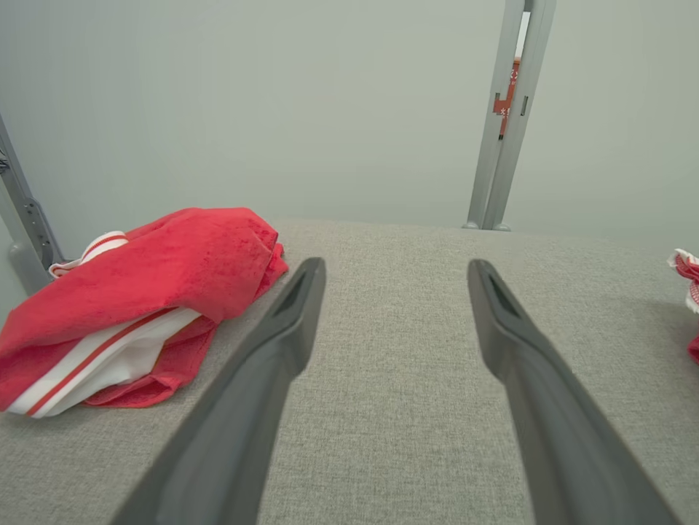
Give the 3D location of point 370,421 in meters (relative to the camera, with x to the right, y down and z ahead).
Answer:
(0.013, 0.095, 0.215)

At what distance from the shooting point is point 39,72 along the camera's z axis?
26.77 inches

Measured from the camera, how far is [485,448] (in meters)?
0.199

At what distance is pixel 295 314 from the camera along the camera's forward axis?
8.5 cm

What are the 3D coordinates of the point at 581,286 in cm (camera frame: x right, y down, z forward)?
(22.3, 2.3, 32.2)

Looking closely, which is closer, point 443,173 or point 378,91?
point 378,91

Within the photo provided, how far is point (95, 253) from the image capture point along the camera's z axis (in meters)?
0.246

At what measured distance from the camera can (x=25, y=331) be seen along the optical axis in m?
0.200

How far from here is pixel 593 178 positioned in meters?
0.664

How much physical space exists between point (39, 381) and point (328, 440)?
16.5 centimetres

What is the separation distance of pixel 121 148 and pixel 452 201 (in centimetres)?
68.2

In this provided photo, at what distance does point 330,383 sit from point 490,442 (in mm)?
104

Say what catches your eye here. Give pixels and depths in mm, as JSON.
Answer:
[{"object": "back wall", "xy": [284, 109], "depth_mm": 670}]

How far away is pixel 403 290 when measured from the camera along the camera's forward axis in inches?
12.56

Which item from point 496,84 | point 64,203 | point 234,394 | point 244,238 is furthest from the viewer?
point 64,203

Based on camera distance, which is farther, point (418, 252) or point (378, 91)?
point (378, 91)

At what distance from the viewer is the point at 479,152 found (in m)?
0.668

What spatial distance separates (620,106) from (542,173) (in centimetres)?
17.6
